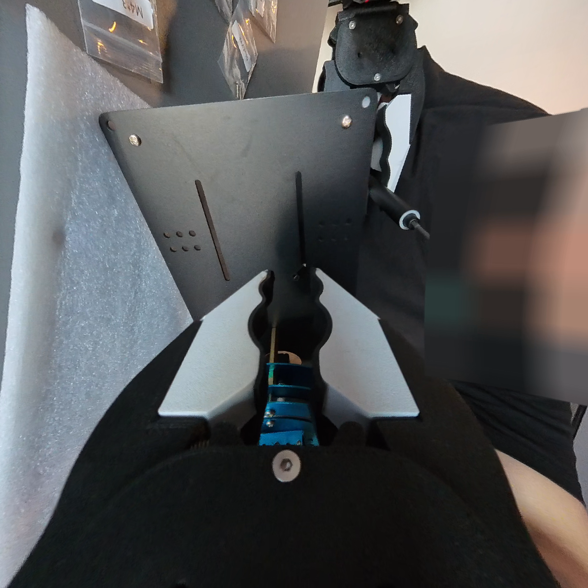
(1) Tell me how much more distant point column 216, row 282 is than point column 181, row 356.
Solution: Roughly 9.9 centimetres.
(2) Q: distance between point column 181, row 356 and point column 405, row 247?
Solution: It's about 33.8 centimetres.
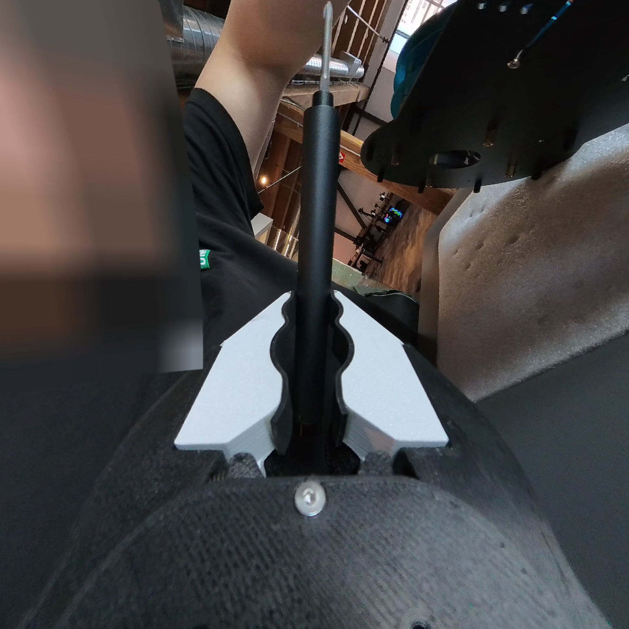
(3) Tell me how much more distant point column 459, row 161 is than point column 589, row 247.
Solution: Roughly 9.2 centimetres.
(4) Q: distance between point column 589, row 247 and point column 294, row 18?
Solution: It's about 31.3 centimetres.
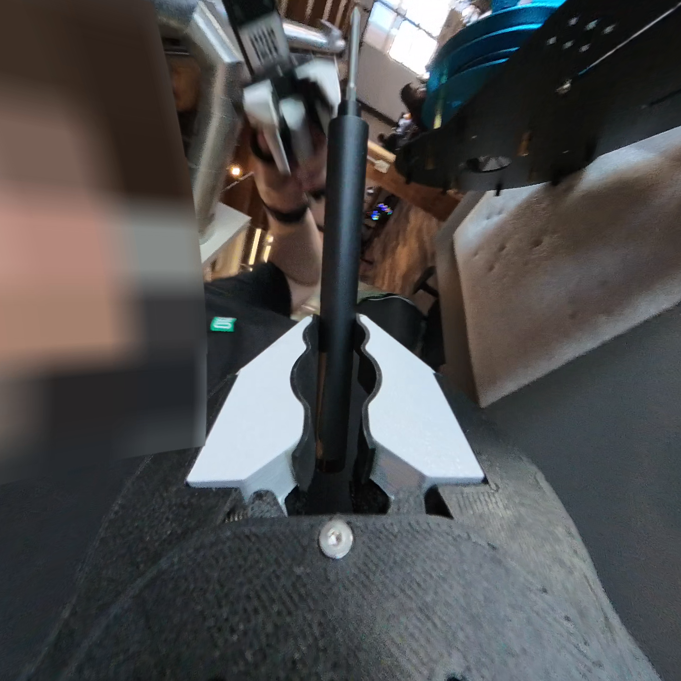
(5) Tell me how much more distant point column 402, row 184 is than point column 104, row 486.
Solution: Roughly 289.0 centimetres.
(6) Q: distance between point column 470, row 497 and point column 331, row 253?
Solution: It's about 9.6 centimetres.
